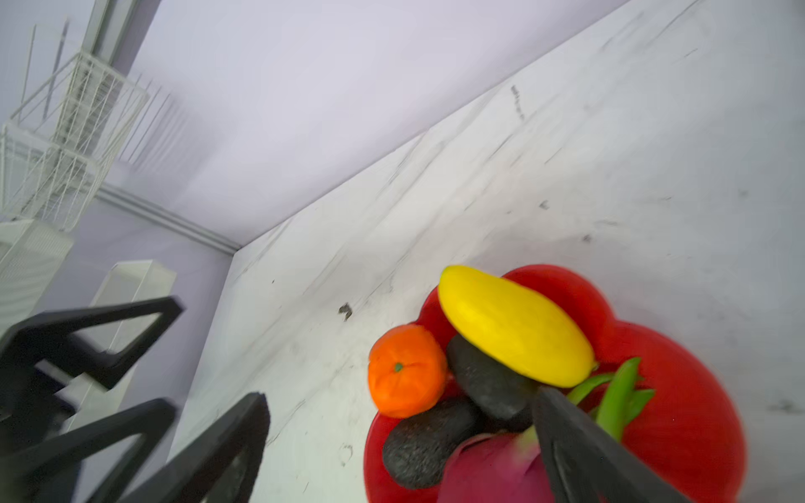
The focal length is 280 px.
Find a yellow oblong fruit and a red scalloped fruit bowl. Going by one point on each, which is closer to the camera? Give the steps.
Yellow oblong fruit: pixel (507, 318), depth ~ 20.8 cm
Red scalloped fruit bowl: pixel (686, 435), depth ~ 15.9 cm
Compare the depths: 15.9 < 20.8
Closer to the camera: red scalloped fruit bowl
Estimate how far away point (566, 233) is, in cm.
27.9
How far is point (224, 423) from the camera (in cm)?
7.8
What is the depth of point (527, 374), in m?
0.208
